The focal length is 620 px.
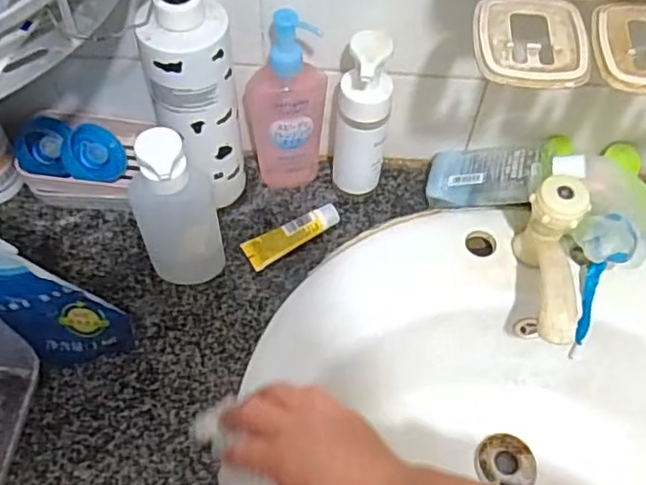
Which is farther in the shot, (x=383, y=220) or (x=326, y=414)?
(x=383, y=220)

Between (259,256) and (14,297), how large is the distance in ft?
0.673

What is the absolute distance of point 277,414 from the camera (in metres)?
0.426

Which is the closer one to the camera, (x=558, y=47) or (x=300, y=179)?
(x=558, y=47)

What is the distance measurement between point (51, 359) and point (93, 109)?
24.3 centimetres

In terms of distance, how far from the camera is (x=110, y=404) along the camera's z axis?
0.507m

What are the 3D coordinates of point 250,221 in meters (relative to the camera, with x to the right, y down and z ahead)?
(-0.071, -0.021, 0.610)

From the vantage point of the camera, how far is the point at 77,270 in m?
0.572

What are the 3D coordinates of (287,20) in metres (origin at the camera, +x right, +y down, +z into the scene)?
(-0.027, -0.172, 0.482)

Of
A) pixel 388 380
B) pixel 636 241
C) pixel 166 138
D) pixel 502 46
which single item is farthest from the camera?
pixel 388 380

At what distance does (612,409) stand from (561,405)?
47mm

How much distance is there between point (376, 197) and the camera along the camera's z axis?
63.1 centimetres

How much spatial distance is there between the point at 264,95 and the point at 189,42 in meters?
0.095

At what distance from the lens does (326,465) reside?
0.395 m

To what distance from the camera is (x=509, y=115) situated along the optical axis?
0.594 m

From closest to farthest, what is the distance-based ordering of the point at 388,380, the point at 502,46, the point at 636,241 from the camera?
the point at 502,46, the point at 636,241, the point at 388,380

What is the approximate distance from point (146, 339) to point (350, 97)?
27.0cm

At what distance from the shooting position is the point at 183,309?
55.6cm

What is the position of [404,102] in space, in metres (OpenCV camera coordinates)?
(0.076, -0.132, 0.585)

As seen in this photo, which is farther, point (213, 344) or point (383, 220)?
point (383, 220)

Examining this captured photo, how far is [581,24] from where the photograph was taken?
397 mm

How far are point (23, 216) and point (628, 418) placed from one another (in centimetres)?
59.9

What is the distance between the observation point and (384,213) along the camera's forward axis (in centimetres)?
62.3
